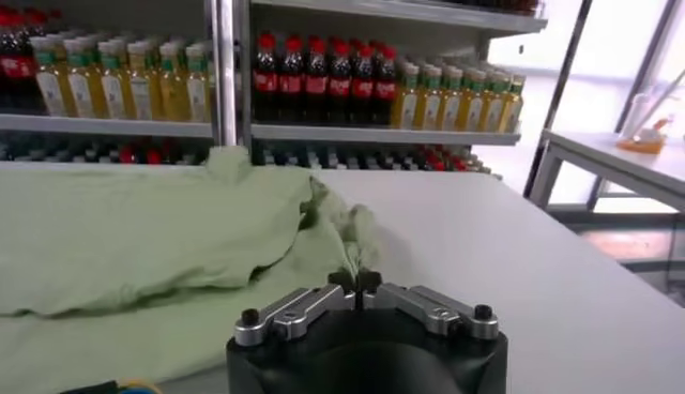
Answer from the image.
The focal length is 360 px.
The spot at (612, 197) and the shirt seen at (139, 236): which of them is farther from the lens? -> The spot at (612, 197)
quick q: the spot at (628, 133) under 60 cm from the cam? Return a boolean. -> False
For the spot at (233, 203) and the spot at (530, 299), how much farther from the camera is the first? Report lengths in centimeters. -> 10.8 cm
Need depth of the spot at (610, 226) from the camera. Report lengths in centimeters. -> 220.3 cm
